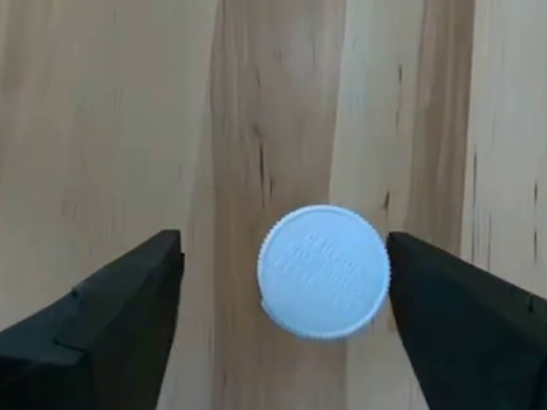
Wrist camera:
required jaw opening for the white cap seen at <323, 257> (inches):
1.0
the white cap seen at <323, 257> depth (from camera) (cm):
9.4
